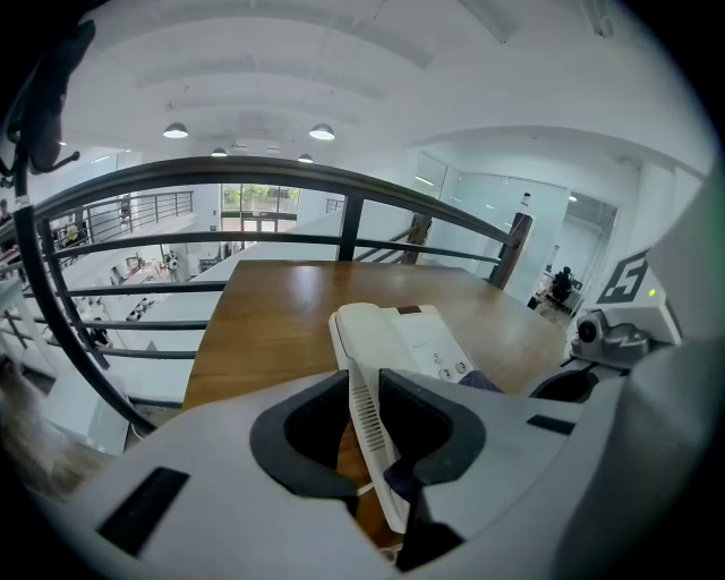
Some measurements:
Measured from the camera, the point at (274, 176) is 16 inches away.
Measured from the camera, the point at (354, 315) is 6 inches away.
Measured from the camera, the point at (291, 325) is 11 inches away.
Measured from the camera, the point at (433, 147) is 137 inches away.
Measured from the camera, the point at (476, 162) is 136 inches away.
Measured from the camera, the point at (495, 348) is 12 inches away.
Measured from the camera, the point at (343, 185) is 19 inches away.
